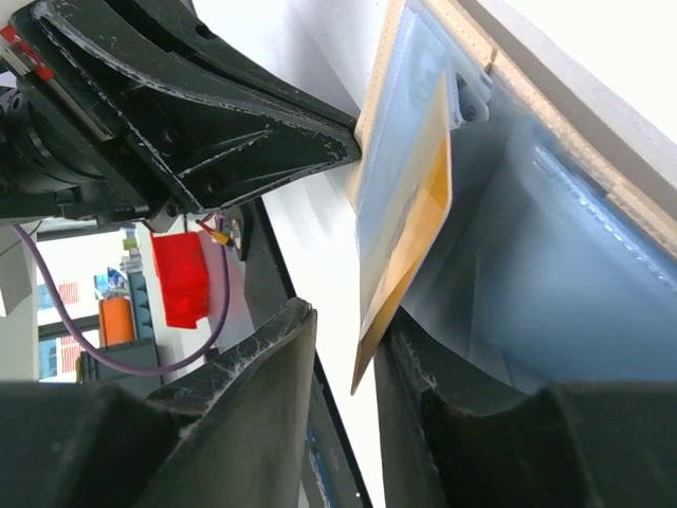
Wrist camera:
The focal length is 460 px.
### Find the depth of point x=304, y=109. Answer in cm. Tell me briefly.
Looking through the camera, point x=304, y=109 is about 18.8 centimetres away.

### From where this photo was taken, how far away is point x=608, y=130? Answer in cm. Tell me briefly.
Point x=608, y=130 is at a depth of 9.5 centimetres.

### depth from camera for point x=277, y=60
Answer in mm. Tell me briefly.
Point x=277, y=60 appears at a camera distance of 285 millimetres.

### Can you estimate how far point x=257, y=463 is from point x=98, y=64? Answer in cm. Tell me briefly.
A string stretched from point x=98, y=64 to point x=257, y=463 would measure 17.0 centimetres.

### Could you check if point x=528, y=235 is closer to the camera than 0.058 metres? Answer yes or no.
no

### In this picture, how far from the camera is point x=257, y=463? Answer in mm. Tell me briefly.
The z-distance from the camera to point x=257, y=463 is 66 millimetres.

